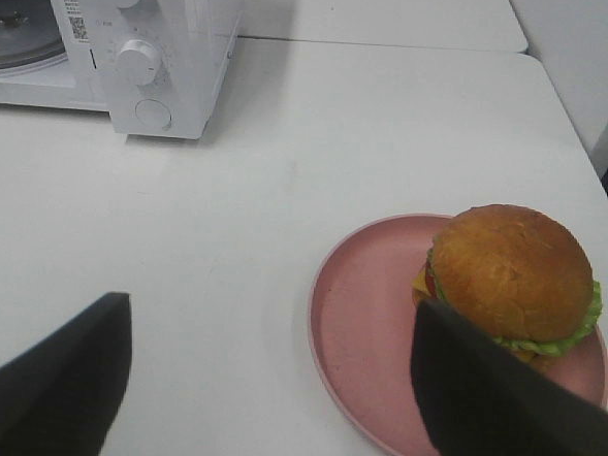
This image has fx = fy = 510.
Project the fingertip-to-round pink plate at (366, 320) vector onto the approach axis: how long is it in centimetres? Approx. 21.7 centimetres.
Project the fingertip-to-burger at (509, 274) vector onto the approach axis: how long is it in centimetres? Approx. 15.5 centimetres.
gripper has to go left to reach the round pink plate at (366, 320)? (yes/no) No.
